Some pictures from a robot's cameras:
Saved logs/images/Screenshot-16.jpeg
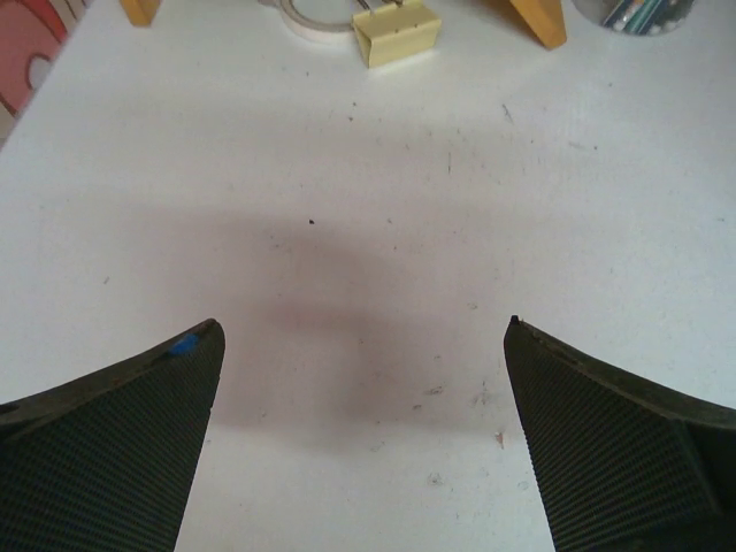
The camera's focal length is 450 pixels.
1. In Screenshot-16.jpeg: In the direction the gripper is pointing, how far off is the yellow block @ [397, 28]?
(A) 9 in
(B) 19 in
A
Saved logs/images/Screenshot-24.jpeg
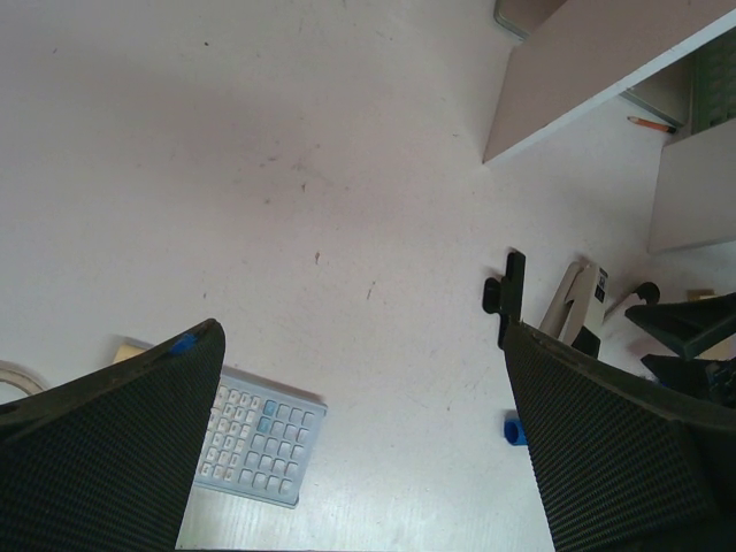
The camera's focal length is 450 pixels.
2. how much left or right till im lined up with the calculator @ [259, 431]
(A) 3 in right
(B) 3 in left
B
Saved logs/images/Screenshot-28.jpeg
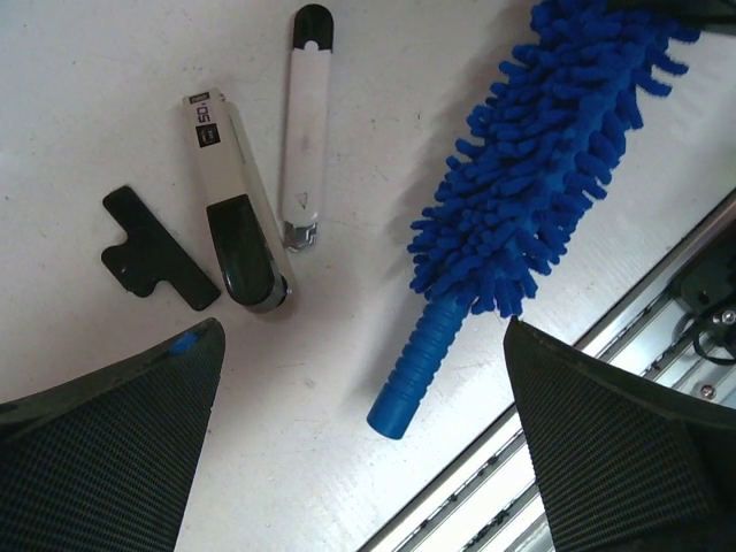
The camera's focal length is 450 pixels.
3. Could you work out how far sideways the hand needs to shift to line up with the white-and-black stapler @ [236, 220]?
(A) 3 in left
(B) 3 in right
A
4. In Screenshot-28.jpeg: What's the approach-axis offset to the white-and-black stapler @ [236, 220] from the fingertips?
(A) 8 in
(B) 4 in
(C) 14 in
B
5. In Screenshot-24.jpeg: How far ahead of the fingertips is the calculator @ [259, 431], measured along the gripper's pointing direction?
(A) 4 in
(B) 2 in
B
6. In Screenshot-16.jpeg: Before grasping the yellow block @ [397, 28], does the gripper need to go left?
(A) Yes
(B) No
B
